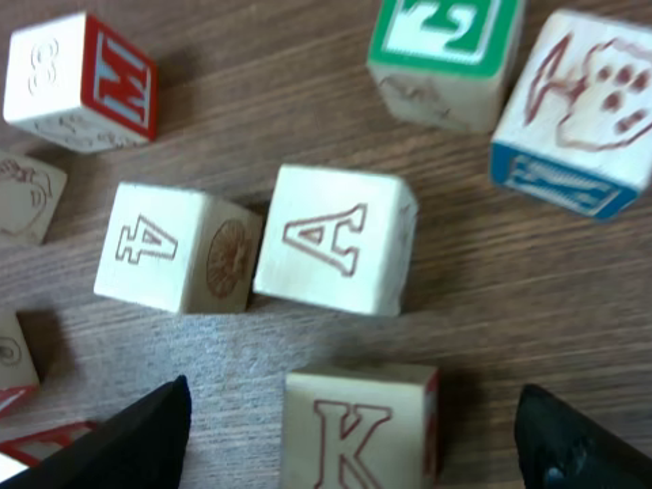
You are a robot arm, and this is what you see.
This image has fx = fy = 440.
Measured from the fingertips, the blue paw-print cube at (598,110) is 3.1 inches away.
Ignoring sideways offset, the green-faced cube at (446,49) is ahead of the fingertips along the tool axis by 1.4 inches.
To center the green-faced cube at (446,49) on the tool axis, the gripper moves 0.8 inches to the right and 2.7 inches up.
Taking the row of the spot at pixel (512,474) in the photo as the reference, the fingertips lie above it.
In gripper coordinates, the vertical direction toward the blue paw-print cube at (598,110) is up.
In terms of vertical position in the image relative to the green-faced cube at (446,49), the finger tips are further down.
